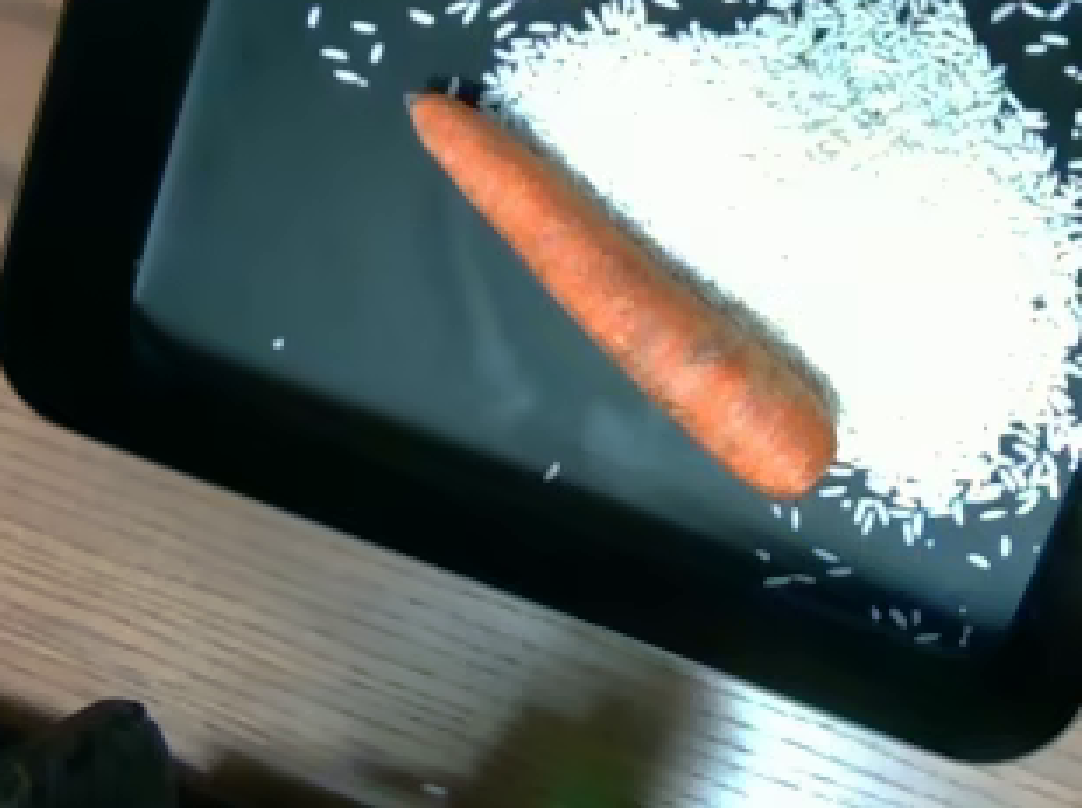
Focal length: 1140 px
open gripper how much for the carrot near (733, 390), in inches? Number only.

1.0

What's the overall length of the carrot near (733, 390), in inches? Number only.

5.3

